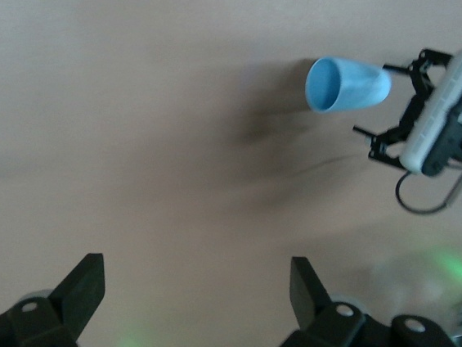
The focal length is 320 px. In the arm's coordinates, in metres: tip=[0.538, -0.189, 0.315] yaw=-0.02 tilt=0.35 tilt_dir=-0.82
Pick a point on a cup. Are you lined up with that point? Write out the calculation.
Cup: at (341, 84)
Spot straight below the gripper: (154, 128)
Error right in the image ≈ 0.238 m
Error up in the image ≈ 0.059 m
Image right, in the arm's axes = (cos(yaw), sin(yaw)) = (cos(-0.02), sin(-0.02)) = (1.000, -0.020)
Image up, in the arm's axes = (-sin(yaw), cos(yaw)) = (0.020, 1.000)
Move = error right × image right + error up × image up = 0.238 × (1.000, -0.020) + 0.059 × (0.020, 1.000) = (0.239, 0.054) m
Goal = tip + move = (0.538, -0.189) + (0.239, 0.054) = (0.777, -0.135) m
Length of the move = √(0.239² + 0.054²) = 0.245 m
Lined up (within 0.02 m)? 0.245 ≥ 0.02, so no
